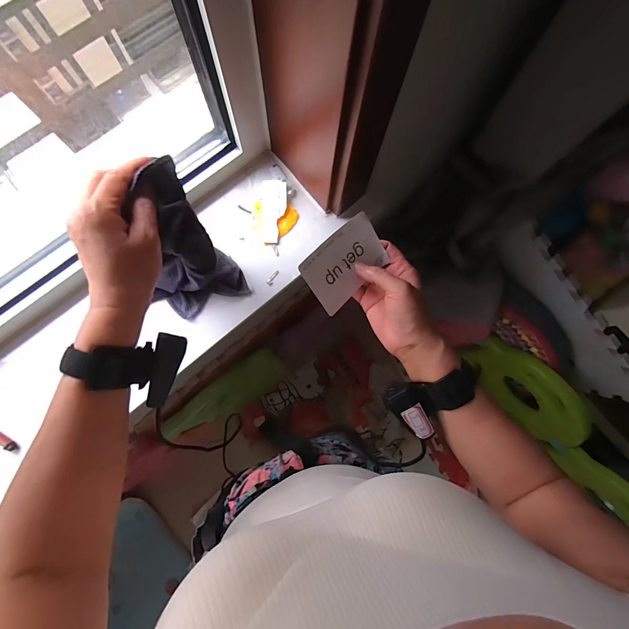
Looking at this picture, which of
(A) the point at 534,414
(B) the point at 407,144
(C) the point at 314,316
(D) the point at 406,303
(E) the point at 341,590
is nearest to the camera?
(E) the point at 341,590

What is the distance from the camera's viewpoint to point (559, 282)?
0.762 metres

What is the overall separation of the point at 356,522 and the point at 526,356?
34.35 inches

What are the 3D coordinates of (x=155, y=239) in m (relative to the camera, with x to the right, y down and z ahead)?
(-0.144, -0.068, 0.299)

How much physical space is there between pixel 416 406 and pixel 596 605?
0.203 metres

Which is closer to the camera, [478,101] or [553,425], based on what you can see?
[478,101]

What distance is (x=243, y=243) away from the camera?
478 millimetres

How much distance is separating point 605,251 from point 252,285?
817mm

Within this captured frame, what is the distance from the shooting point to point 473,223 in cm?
71.8

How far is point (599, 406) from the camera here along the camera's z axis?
0.979m

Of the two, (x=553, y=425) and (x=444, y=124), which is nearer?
(x=444, y=124)

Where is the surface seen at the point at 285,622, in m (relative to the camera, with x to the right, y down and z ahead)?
(-0.015, 0.155, 0.166)

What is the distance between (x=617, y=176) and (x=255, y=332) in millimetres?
845

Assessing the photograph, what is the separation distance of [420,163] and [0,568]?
2.760 ft

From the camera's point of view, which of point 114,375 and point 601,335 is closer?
point 114,375

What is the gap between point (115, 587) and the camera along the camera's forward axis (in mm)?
1133

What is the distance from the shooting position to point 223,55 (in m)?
0.328

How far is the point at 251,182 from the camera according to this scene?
49.4 centimetres

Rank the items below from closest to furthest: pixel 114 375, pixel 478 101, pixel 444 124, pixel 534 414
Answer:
pixel 114 375, pixel 478 101, pixel 444 124, pixel 534 414

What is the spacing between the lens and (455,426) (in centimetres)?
36.6

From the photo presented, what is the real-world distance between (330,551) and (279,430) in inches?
46.77

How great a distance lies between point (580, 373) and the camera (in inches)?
35.99

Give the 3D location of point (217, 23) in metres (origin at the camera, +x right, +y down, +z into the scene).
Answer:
(-0.088, -0.265, 0.299)
